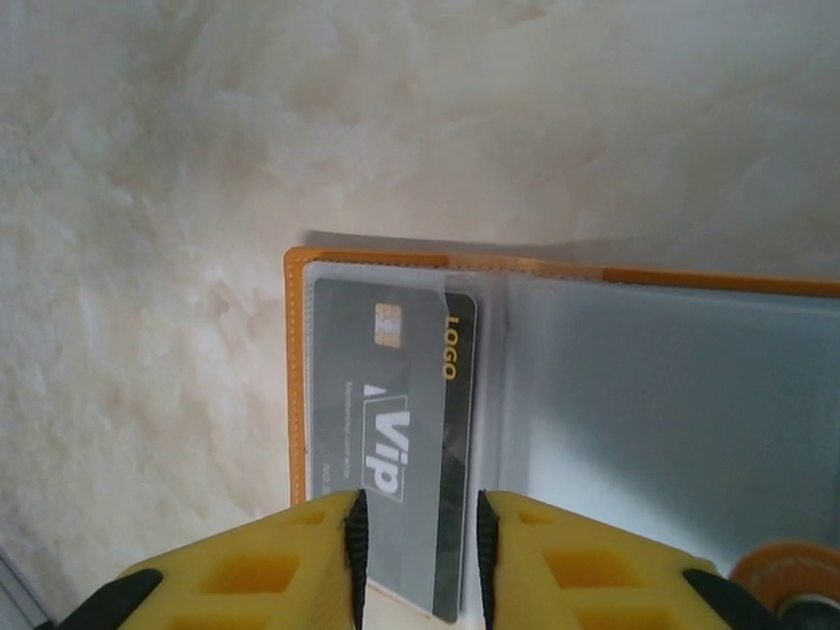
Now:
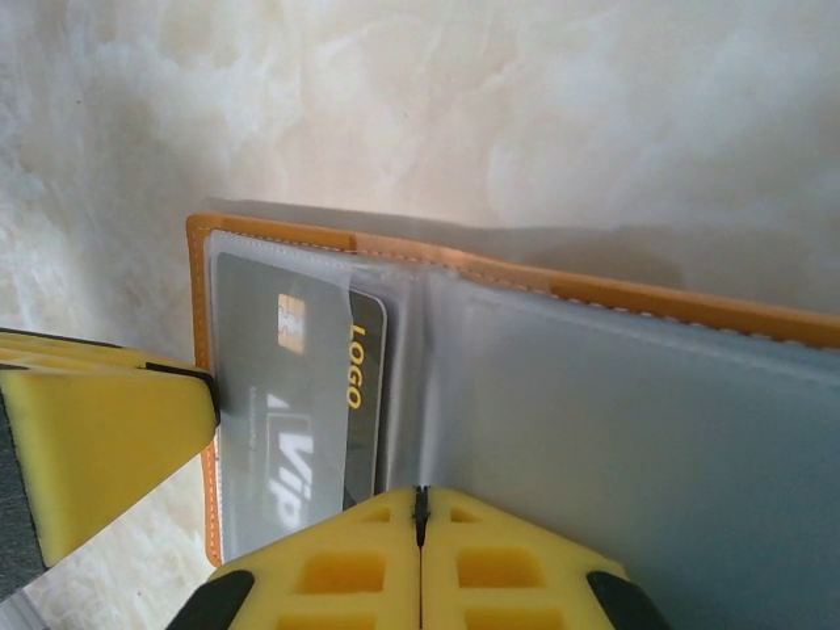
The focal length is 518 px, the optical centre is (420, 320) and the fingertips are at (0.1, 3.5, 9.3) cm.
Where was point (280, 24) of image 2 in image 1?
[406, 102]
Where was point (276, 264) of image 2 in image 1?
[373, 282]
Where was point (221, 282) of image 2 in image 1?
[318, 302]
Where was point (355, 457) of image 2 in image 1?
[451, 420]
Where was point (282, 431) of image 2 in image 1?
[379, 413]
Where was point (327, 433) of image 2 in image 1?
[424, 406]
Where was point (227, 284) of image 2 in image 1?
[324, 302]
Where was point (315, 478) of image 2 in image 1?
[412, 445]
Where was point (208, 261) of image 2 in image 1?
[305, 285]
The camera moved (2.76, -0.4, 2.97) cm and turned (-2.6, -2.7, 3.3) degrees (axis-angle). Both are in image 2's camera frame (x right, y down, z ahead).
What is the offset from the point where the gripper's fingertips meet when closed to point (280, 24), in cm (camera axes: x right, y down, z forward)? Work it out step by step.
Same point in image 1: (406, 102)
Lens distortion: small
With the camera's turn undone = (406, 102) rotated by (2.6, 2.7, -3.3) degrees = (417, 74)
Disparity in x = 417 - 280 = 137 px
Pixels from centre = 417 - 420 = -3 px
Depth = (focal length · move right - pixels from centre · move ahead) / disparity = (518 · 2.76 - (-3) · 2.97) / 137 = (1429.68 - (-8.91)) / 137 = 1438.59 / 137 = 10.5 cm
Right of the camera = (x - centre x) · depth / focal length = (280 - 420) · 10.5 / 518 = -2.8 cm
Down from the camera = (y - centre y) · depth / focal length = (24 - 320) · 10.5 / 518 = -6.0 cm
Offset = (right, down, depth) - fingertips = (-2.8, -6.0, 10.5) - (0.1, 3.5, 9.3) = (-2.9, -9.5, 1.2) cm
Between the fingers? no
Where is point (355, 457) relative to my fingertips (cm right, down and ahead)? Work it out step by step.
Same point in image 1: (451, 420)
Lens distortion: small
With the camera's turn undone = (451, 420) rotated by (2.6, 2.7, -3.3) degrees = (480, 394)
Disparity in x = 480 - 355 = 125 px
Pixels from centre = 480 - 420 = 60 px
Depth = (focal length · move right - pixels from centre · move ahead) / disparity = (518 · 2.76 - 60 · 2.97) / 125 = (1429.68 - 178.2) / 125 = 1251.48 / 125 = 10.0 cm
Right of the camera = (x - centre x) · depth / focal length = (355 - 420) · 10.0 / 518 = -1.3 cm
Down from the camera = (y - centre y) · depth / focal length = (457 - 320) · 10.0 / 518 = 2.6 cm
Offset = (right, down, depth) - fingertips = (-1.3, 2.6, 10.0) - (0.1, 3.5, 9.3) = (-1.4, -0.9, 0.7) cm
Between the fingers? maybe
